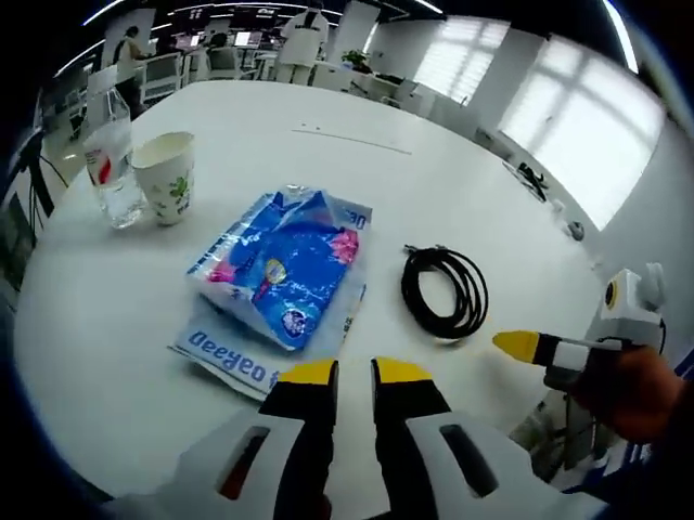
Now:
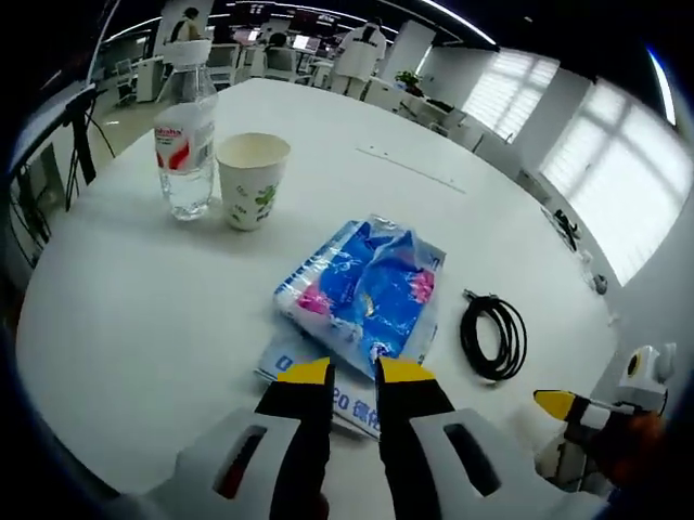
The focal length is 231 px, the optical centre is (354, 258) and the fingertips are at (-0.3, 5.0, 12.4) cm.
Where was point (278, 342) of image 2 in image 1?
[193, 319]
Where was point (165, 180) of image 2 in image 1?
[102, 196]
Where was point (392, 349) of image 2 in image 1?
[309, 315]
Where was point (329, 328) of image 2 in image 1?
[234, 299]
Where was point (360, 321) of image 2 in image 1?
[269, 288]
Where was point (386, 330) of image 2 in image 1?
[301, 296]
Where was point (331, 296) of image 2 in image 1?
[240, 268]
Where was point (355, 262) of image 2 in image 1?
[263, 232]
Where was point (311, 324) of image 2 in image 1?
[221, 298]
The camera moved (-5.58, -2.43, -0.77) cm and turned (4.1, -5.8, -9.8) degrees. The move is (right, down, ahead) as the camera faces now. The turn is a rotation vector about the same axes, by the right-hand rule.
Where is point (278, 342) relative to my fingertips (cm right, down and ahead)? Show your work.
Same point in image 1: (193, 319)
Lens distortion: too large to triangulate
Depth by eye ≈ 14.8 cm
Right of the camera ≈ -5.4 cm
Down from the camera ≈ 5.9 cm
From the fingertips = (right, down, depth) - fingertips = (-5.4, 5.9, 14.8) - (-0.3, 5.0, 12.4) = (-5.1, 0.9, 2.4) cm
Between the fingers? no
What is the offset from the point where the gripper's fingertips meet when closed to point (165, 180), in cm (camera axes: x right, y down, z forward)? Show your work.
Same point in image 1: (102, 196)
Lens distortion: too large to triangulate
Depth by eye ≈ 14.8 cm
Right of the camera ≈ -17.4 cm
Down from the camera ≈ -7.2 cm
From the fingertips = (right, down, depth) - fingertips = (-17.4, -7.2, 14.8) - (-0.3, 5.0, 12.4) = (-17.1, -12.2, 2.4) cm
Between the fingers? no
